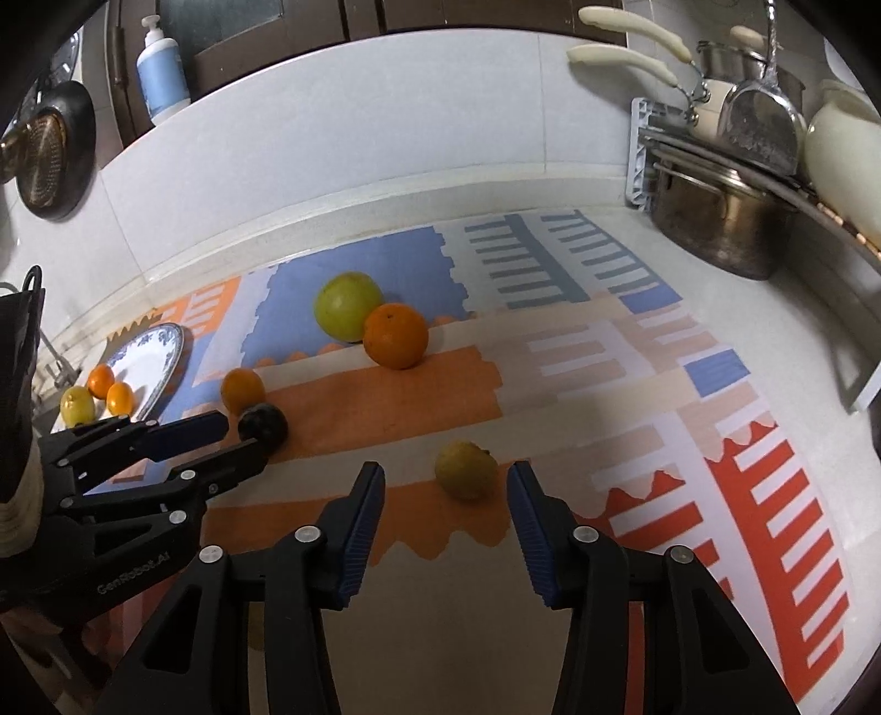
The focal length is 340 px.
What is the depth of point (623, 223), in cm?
33.5
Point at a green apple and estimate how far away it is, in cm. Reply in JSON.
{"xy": [344, 303], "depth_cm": 20.6}
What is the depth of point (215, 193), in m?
0.296
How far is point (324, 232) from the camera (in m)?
0.359
